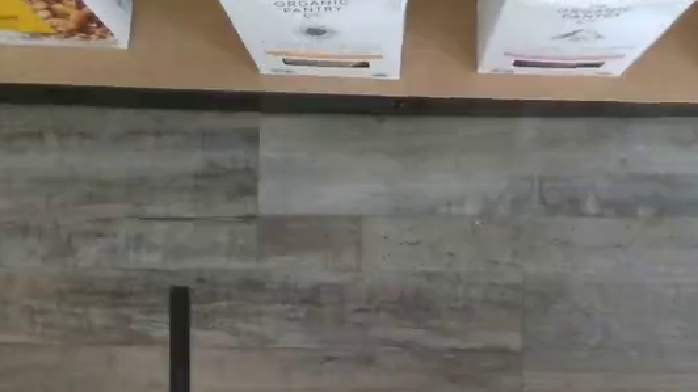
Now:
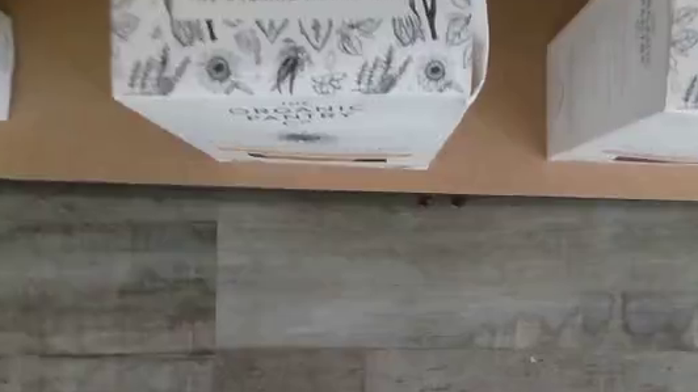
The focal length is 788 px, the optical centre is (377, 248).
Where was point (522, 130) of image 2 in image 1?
[462, 53]
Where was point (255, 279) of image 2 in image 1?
[285, 168]
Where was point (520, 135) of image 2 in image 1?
[460, 57]
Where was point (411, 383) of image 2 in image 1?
[393, 239]
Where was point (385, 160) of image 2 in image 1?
[368, 65]
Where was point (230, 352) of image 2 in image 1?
[268, 217]
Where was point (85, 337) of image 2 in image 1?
[170, 206]
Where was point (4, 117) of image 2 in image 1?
[126, 46]
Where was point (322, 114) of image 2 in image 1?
[325, 7]
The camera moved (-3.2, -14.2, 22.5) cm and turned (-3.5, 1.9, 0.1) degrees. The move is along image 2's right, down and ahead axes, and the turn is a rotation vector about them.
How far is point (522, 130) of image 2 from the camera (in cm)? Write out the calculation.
In image 1: (462, 53)
Lens distortion: small
Without the rotation = (462, 53) rotated by (3.5, -1.9, -0.1) degrees = (436, 2)
Parallax in y = 2 − 130 = -128 px
Pixels from centre = 2 − 248 = -246 px
Depth = (focal length × move down − pixels from centre × move ahead) / parallax = (788 × (-14.2) − (-246) × 22.5) / (-128) = (-11189.6 − (-5535)) / (-128) = -5654.6 / (-128) = 44.2 cm
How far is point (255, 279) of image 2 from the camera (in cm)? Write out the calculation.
In image 1: (285, 168)
Lens distortion: small
Without the rotation = (285, 168) rotated by (3.5, -1.9, -0.1) degrees = (257, 119)
Parallax in y = 119 − 279 = -160 px
Pixels from centre = 119 − 248 = -129 px
Depth = (focal length × move down − pixels from centre × move ahead) / parallax = (788 × (-14.2) − (-129) × 22.5) / (-160) = (-11189.6 − (-2902.5)) / (-160) = -8287.1 / (-160) = 51.8 cm
